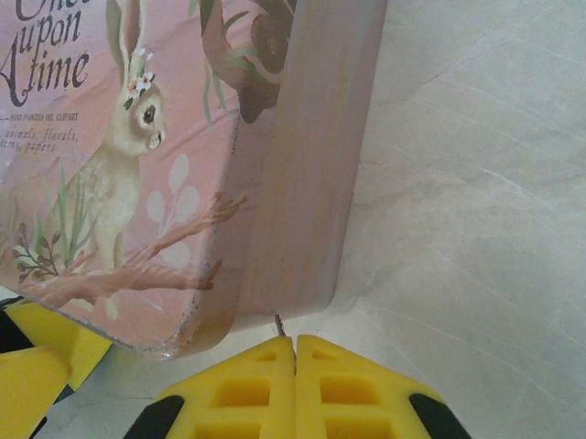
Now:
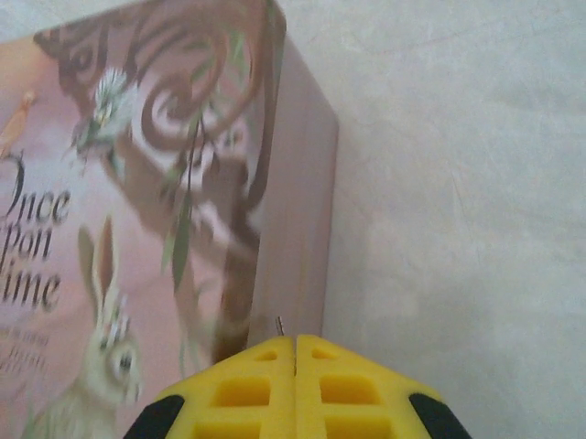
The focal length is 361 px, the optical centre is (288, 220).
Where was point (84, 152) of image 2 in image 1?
out of view
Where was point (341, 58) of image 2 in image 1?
out of view
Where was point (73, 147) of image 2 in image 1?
out of view
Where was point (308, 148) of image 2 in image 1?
out of view
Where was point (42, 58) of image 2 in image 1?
out of view
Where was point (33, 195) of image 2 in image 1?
out of view
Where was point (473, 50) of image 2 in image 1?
out of view
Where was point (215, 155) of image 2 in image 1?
out of view
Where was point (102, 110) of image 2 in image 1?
out of view
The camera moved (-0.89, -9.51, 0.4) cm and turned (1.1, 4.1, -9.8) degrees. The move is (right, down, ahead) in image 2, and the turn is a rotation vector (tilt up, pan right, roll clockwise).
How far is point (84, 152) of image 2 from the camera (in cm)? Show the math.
Match in image 1: out of view, so can't triangulate
Depth by eye: about 12.3 cm
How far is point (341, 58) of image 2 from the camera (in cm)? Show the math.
Match in image 1: out of view, so can't triangulate
Depth by eye: about 18.9 cm
